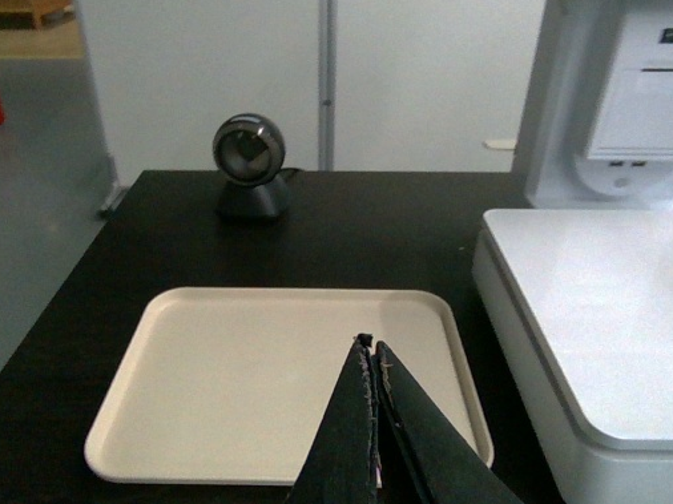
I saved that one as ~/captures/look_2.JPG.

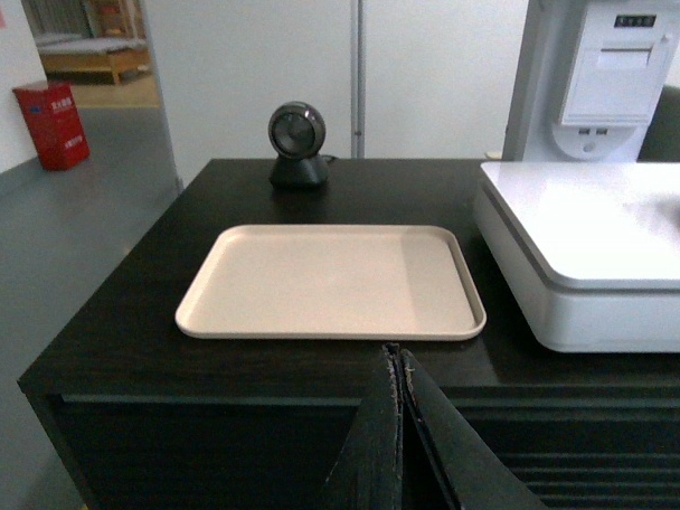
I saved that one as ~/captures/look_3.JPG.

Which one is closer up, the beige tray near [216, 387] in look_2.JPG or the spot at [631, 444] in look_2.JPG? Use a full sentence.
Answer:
When the beige tray near [216, 387] in look_2.JPG and the spot at [631, 444] in look_2.JPG are compared by distance to the camera, the closer is the spot at [631, 444] in look_2.JPG.
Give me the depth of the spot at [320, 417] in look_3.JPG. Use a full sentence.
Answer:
From the look of it, the spot at [320, 417] in look_3.JPG is 39.6 cm from the camera.
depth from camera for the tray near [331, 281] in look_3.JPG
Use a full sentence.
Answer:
From the lens, the tray near [331, 281] in look_3.JPG is about 51.9 cm away.
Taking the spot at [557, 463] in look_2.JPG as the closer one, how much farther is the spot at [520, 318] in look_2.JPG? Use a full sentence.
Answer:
Depth-wise, the spot at [520, 318] in look_2.JPG exceeds the spot at [557, 463] in look_2.JPG by 7.5 cm.
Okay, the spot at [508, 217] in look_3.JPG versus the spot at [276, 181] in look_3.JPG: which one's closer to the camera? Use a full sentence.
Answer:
Out of the spot at [508, 217] in look_3.JPG and the spot at [276, 181] in look_3.JPG, closest to the camera is the spot at [508, 217] in look_3.JPG.
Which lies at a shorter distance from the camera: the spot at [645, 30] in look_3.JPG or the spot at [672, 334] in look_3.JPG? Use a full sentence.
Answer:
In the depth comparison of the spot at [645, 30] in look_3.JPG and the spot at [672, 334] in look_3.JPG, the closer one is the spot at [672, 334] in look_3.JPG.
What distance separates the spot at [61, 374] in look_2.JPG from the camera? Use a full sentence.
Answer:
The camera sees the spot at [61, 374] in look_2.JPG at a depth of 47.7 cm.
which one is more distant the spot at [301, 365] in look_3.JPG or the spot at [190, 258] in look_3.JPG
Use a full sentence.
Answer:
When the spot at [301, 365] in look_3.JPG and the spot at [190, 258] in look_3.JPG are compared by camera distance, the farther is the spot at [190, 258] in look_3.JPG.
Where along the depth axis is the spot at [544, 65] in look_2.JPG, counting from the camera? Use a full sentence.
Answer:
From where the picture was taken, the spot at [544, 65] in look_2.JPG is about 59.8 cm away.
